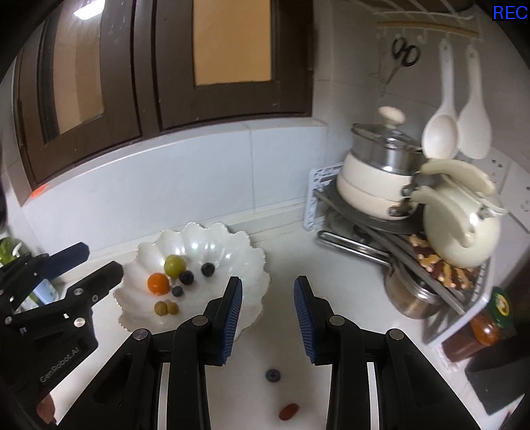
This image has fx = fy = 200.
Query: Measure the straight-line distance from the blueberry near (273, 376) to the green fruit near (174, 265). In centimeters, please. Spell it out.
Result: twenty-seven centimetres
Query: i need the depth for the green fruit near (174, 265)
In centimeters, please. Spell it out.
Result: thirty-six centimetres
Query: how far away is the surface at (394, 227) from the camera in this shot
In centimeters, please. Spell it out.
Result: thirty-one centimetres
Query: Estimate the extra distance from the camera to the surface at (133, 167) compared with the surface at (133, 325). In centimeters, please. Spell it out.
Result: six centimetres
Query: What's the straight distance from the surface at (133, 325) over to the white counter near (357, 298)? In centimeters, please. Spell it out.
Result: forty-one centimetres
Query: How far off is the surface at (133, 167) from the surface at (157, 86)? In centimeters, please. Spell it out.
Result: seventeen centimetres
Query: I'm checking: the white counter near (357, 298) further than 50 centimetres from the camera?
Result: no
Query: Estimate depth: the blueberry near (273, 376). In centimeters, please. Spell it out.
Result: twenty-four centimetres
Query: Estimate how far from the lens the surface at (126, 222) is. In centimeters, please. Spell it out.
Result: thirty-seven centimetres
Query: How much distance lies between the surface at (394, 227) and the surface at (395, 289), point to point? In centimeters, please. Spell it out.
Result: twelve centimetres
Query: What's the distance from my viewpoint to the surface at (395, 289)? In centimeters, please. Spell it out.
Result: thirty-two centimetres
